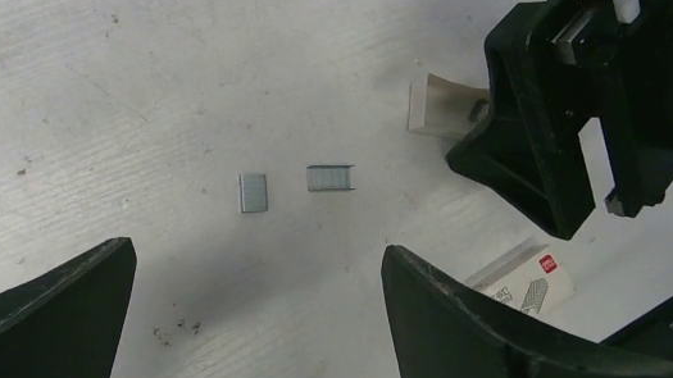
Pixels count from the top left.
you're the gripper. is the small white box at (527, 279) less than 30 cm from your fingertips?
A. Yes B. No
A.
